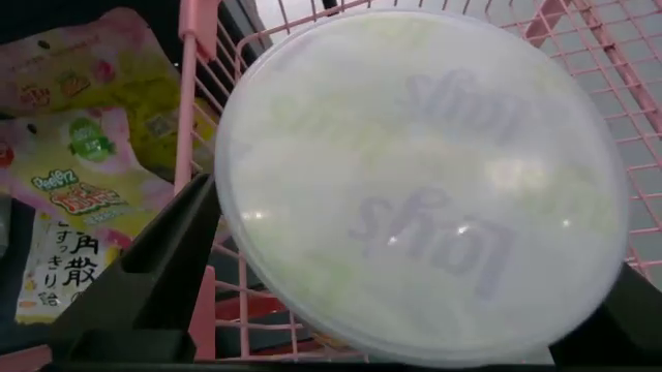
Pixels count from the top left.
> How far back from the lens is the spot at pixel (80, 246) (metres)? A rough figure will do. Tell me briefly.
About 0.41 m.
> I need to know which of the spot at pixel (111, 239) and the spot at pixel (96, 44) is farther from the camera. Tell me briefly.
Looks like the spot at pixel (111, 239).
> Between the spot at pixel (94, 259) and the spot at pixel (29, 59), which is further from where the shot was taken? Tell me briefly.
The spot at pixel (94, 259).
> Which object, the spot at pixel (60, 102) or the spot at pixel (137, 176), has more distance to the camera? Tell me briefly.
The spot at pixel (60, 102) lies farther out.
